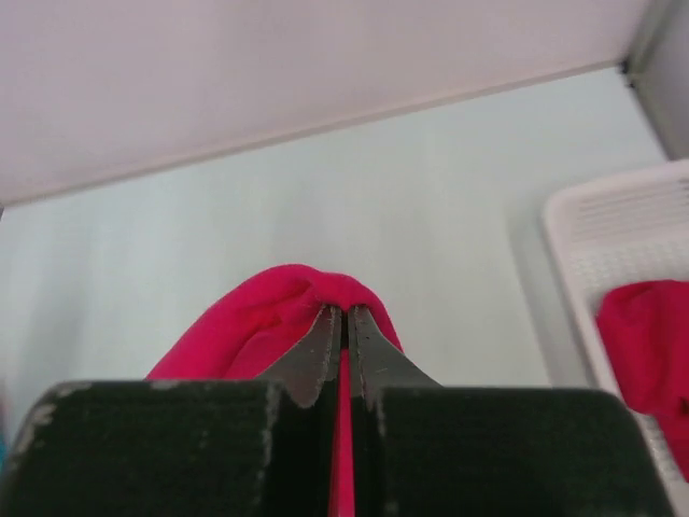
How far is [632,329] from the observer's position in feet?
1.372

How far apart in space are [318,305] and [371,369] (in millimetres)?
68

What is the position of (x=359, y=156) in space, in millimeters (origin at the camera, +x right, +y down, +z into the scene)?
(15, -164, 659)

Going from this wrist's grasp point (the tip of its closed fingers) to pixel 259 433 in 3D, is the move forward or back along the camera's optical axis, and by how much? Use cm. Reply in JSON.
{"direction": "back", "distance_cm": 11.6}

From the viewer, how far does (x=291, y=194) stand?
25.88 inches

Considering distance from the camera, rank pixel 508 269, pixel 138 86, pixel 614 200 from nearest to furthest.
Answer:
pixel 614 200 → pixel 508 269 → pixel 138 86

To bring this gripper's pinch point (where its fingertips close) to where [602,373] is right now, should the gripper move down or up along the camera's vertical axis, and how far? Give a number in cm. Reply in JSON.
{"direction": "down", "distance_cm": 8.6}

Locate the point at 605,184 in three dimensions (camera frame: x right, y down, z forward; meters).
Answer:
(0.277, -0.083, 0.452)

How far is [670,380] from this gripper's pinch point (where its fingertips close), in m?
0.381

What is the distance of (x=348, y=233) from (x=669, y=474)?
45.5 centimetres

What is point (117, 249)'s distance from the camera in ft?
2.249

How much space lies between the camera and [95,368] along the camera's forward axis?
60.7 centimetres

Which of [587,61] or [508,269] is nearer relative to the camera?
[508,269]

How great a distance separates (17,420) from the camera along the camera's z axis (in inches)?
23.65

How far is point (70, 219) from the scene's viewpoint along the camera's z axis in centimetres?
73.5

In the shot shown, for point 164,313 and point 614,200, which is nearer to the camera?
point 614,200

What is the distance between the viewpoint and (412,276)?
565mm

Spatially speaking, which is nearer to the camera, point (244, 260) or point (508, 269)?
point (508, 269)

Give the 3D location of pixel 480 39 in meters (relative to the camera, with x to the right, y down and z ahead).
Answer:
(0.187, -0.317, 0.596)

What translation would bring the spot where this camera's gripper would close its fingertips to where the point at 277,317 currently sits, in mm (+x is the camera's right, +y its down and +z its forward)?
(-28, 6, 21)

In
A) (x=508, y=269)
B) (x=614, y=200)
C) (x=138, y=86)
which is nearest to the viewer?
(x=614, y=200)

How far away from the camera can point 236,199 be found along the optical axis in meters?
0.674

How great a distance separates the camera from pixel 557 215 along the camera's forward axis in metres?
0.453

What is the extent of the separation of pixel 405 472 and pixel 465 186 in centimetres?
60.5

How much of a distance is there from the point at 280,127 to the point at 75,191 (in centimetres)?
39.9

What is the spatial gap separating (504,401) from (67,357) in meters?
0.747

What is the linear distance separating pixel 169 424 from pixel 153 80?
68.0 centimetres
